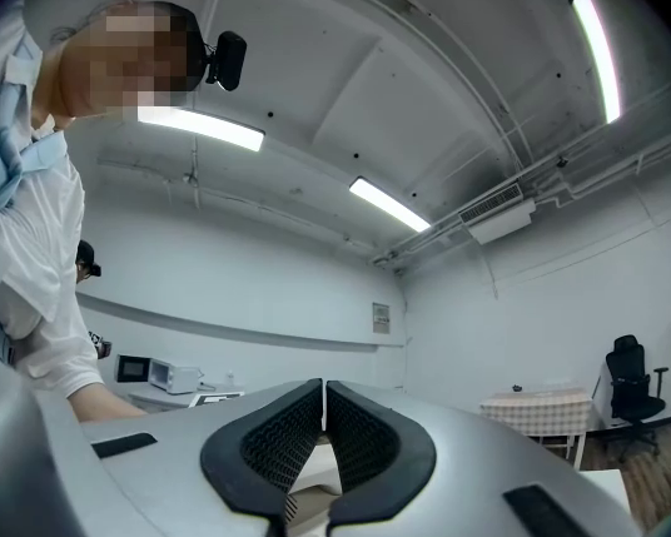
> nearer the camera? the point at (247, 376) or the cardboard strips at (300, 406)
I can't find the cardboard strips in this picture.
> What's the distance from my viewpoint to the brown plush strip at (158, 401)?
No brown plush strip in view, so I can't say.
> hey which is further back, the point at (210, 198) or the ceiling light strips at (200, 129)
The point at (210, 198) is further away.
